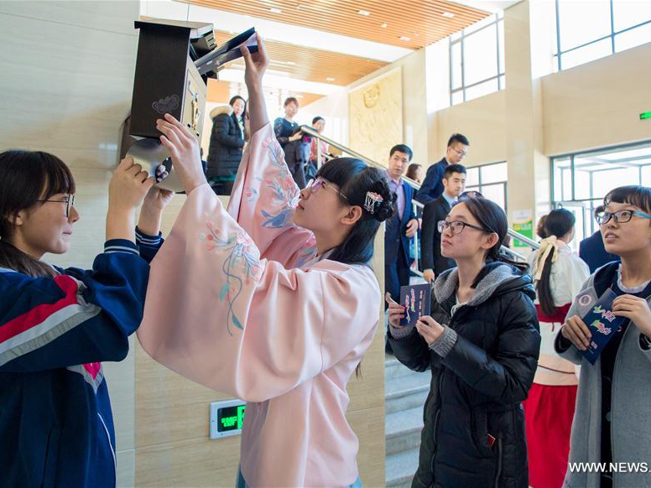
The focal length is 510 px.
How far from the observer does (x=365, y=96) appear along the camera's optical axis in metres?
15.1

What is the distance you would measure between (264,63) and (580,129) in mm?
9849

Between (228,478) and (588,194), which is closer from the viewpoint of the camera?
(228,478)

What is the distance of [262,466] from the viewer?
1164 millimetres

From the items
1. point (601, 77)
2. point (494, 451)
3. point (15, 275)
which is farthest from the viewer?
point (601, 77)

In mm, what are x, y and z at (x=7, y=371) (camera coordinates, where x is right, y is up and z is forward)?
(-634, -254, 1005)

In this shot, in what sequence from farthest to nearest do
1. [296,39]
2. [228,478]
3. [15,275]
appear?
[296,39]
[228,478]
[15,275]

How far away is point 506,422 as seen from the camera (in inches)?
68.1

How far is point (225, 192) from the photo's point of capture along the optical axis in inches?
177

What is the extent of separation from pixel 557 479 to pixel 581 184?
827 cm

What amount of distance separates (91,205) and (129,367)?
2.05ft

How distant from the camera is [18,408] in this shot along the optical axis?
102 cm

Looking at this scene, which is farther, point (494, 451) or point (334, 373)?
point (494, 451)

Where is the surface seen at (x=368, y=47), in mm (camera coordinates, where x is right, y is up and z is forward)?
(1116, 5091, 13120)

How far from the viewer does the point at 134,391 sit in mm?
1949

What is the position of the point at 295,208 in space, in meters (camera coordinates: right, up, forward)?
(-0.08, 0.10, 1.43)

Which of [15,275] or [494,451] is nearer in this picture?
[15,275]

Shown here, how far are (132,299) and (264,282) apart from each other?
10.5 inches

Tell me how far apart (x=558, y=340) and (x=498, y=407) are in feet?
1.48

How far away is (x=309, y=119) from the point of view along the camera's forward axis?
1814 centimetres

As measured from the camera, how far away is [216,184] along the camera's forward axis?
4.55 meters

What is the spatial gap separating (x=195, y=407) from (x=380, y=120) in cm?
1333

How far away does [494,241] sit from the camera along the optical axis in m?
2.02
